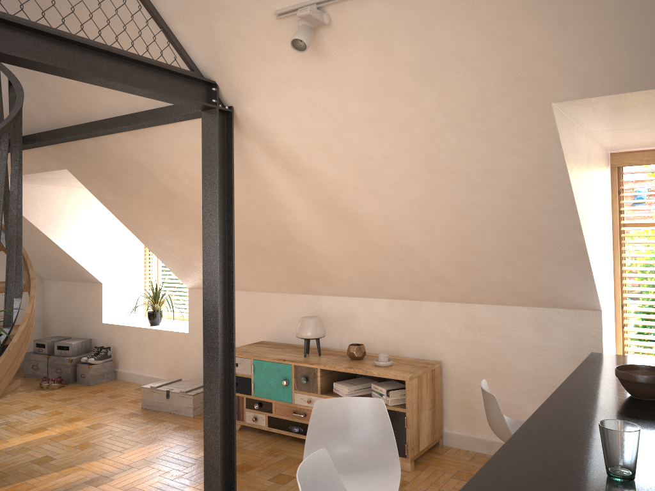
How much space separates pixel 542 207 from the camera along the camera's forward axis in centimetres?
317

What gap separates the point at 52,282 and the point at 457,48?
6.44 meters

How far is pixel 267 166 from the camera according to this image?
377 centimetres

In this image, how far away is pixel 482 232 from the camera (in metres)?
3.52

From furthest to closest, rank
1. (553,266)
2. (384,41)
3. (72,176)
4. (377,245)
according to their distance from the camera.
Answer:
(72,176) > (377,245) > (553,266) > (384,41)

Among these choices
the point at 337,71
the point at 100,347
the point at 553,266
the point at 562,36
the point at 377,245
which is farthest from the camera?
the point at 100,347

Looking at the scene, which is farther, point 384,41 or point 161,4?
point 161,4

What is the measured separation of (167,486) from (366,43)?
297cm

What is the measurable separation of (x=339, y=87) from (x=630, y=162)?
241 cm

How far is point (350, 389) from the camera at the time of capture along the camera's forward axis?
4.15 metres

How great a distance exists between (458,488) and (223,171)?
2.45 meters

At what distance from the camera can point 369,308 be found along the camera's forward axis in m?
4.68

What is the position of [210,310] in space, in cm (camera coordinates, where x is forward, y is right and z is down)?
(332, -68, 52)

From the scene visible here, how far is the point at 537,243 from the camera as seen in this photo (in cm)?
342

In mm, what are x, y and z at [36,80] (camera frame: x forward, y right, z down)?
(3942, -2027, -978)

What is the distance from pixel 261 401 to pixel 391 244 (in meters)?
1.71

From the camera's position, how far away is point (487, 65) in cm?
259

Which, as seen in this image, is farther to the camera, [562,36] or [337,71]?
[337,71]

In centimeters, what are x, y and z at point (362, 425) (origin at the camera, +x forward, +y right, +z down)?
(251, 15, 90)

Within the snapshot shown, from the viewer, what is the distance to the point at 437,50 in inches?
103

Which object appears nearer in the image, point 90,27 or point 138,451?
point 90,27

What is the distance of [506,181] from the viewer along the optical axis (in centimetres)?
312

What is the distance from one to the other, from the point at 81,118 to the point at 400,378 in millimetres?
2927
